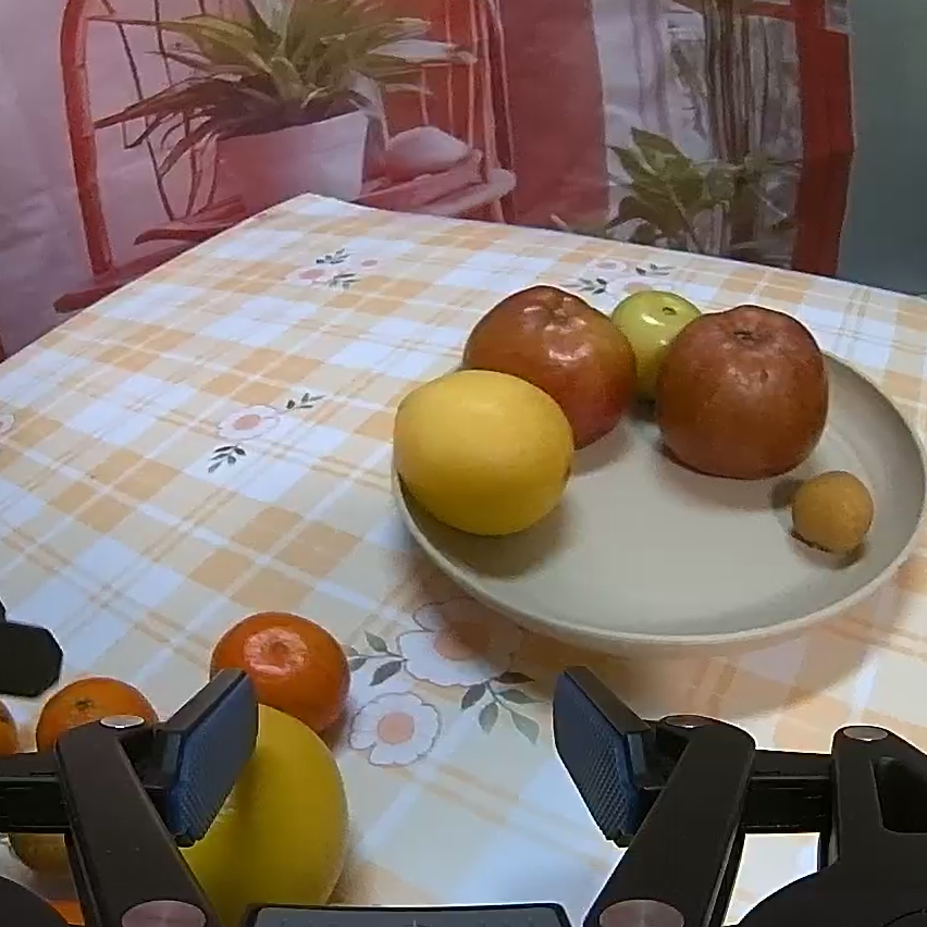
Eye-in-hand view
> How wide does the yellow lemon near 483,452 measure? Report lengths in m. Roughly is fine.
around 0.06 meters
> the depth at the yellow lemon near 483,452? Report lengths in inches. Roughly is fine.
around 10 inches
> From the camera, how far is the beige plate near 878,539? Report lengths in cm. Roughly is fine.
around 24 centimeters
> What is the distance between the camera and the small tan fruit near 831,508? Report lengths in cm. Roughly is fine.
around 24 centimeters
